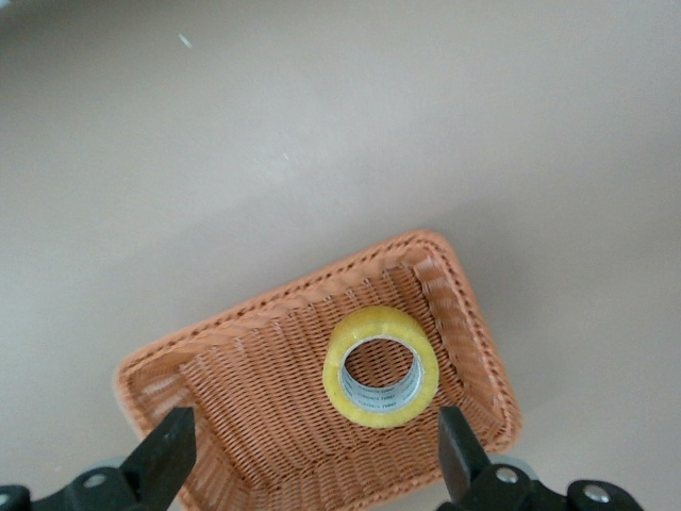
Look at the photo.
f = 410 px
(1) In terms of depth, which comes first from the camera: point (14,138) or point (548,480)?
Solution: point (14,138)
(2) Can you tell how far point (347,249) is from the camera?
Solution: around 430 mm
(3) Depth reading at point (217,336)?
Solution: around 399 mm
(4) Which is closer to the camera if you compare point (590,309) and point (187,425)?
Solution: point (187,425)
